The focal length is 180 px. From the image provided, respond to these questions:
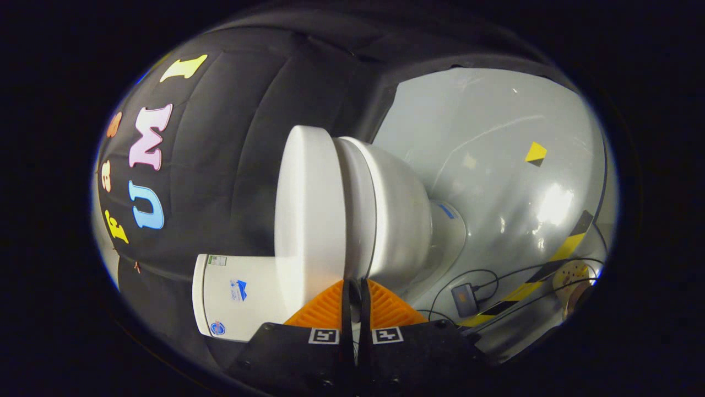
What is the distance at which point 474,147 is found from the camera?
14.50 inches

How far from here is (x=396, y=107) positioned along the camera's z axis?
0.639 meters

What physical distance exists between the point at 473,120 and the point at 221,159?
0.901 m

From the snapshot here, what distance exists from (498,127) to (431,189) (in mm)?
281

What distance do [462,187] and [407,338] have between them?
16.98 inches

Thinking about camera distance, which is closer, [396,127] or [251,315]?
[251,315]

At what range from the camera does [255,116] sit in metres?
0.545

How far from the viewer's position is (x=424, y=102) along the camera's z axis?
1.668ft

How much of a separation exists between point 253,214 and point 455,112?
0.946m

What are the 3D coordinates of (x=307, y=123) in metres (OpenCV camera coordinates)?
(-0.213, -0.401, 0.672)

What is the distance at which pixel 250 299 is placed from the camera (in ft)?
1.104

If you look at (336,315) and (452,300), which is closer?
(336,315)

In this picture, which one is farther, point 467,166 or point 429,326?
point 467,166

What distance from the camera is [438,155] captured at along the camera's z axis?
46.7 centimetres

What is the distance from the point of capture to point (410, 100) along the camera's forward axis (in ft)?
1.862

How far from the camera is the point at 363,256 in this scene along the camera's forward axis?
5.38 inches

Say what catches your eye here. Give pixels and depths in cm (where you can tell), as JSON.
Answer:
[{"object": "bowl", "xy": [396, 220]}, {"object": "small grey box", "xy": [465, 298], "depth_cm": 29.5}, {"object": "glossy grey floor", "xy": [495, 165], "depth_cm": 32.2}, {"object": "toilet lid", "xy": [309, 215]}]

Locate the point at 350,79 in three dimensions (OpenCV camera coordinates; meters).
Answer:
(-0.033, -0.669, 0.634)
